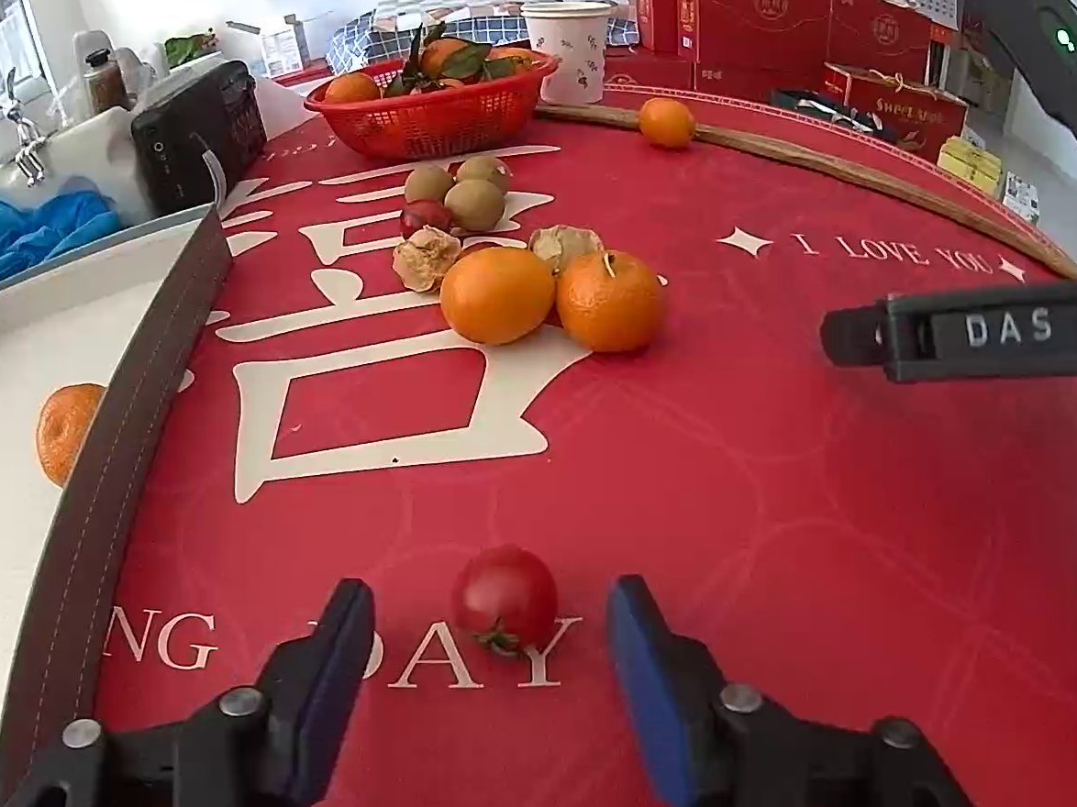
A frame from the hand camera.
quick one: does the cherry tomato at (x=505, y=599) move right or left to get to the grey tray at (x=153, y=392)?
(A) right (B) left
B
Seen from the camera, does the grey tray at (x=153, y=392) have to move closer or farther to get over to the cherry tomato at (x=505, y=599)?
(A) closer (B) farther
A
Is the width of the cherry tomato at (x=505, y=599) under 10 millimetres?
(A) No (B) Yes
A
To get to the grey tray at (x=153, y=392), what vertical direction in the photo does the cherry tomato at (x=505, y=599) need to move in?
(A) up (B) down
A
